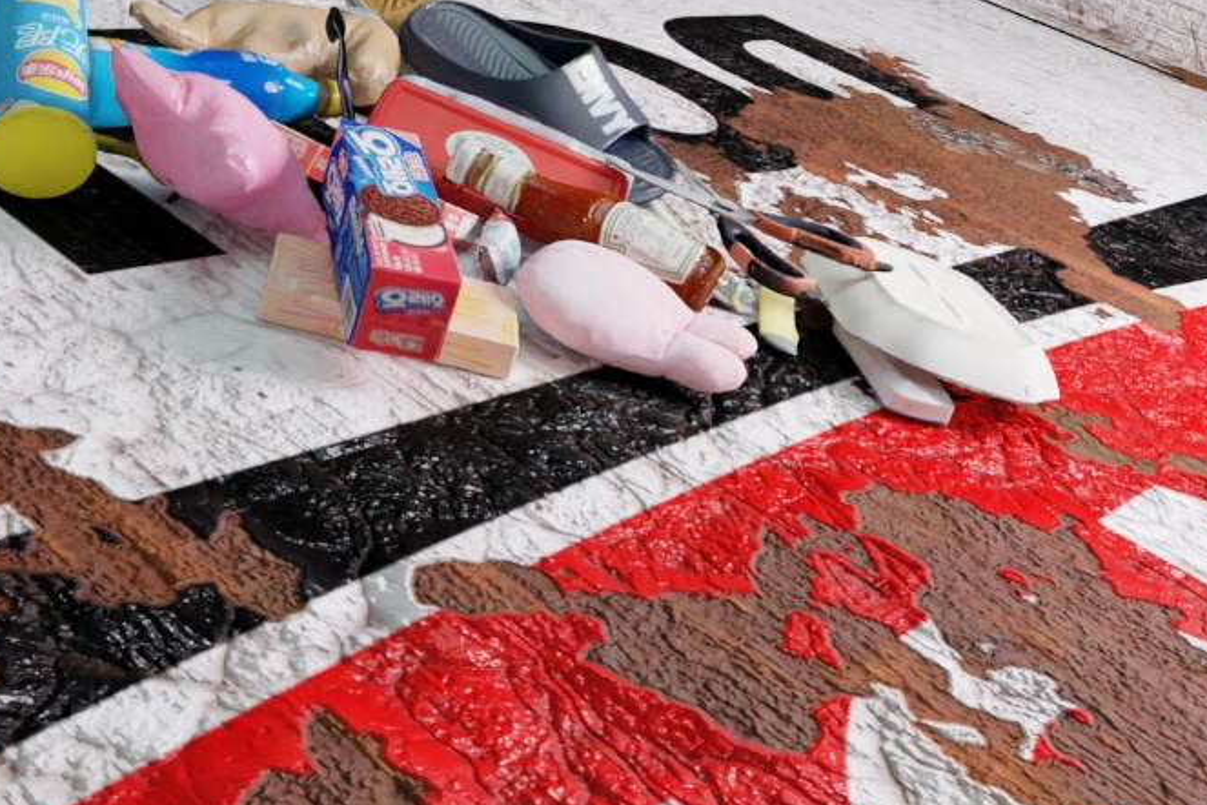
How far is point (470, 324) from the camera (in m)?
1.016
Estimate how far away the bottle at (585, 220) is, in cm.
117.2
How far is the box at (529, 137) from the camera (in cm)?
126.3
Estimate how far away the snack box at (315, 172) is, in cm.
117.3
